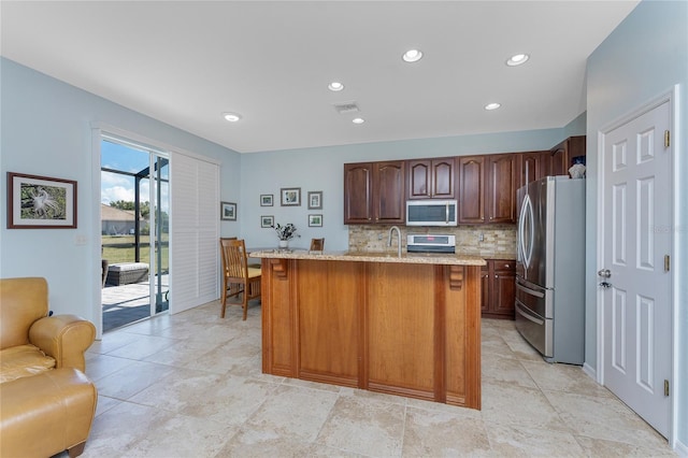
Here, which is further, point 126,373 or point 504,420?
point 126,373

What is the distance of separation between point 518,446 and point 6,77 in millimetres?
4687

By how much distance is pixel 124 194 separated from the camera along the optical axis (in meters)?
4.18

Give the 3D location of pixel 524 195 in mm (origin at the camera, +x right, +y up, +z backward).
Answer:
(2043, 384, -3211)

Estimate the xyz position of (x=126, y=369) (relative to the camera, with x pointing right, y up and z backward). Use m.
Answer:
(-1.94, -1.25, -2.52)

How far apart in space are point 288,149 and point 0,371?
439 centimetres

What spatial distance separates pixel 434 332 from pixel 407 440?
0.68m

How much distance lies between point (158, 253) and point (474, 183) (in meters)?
4.67

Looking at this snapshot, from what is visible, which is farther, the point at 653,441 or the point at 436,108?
the point at 436,108

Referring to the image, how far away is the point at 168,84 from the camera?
282 centimetres

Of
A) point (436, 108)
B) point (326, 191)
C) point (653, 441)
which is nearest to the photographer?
point (653, 441)

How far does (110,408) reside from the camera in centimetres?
197

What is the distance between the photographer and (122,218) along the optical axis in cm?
416

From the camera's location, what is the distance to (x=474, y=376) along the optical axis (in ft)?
6.41

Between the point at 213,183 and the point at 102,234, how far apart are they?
1.80 metres

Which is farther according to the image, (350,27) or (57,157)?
(57,157)

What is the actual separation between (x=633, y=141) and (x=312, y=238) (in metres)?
4.19

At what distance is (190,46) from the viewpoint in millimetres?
2223

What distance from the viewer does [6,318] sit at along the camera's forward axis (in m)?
2.01

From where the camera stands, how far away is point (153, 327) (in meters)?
3.58

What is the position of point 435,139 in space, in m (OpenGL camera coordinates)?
(1.48, 1.44, -4.55)

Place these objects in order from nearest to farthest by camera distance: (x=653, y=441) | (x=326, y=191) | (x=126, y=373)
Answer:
(x=653, y=441), (x=126, y=373), (x=326, y=191)

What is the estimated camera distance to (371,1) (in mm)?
1783
